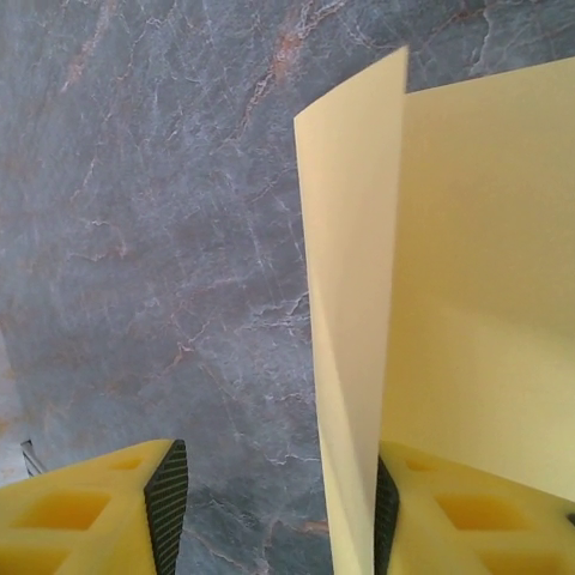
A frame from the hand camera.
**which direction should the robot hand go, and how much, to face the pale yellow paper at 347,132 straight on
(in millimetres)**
21 to the right, then 53 up

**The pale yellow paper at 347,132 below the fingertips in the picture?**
no

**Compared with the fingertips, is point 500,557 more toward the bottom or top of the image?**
bottom

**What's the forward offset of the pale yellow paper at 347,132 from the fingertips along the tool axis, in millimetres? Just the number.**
67

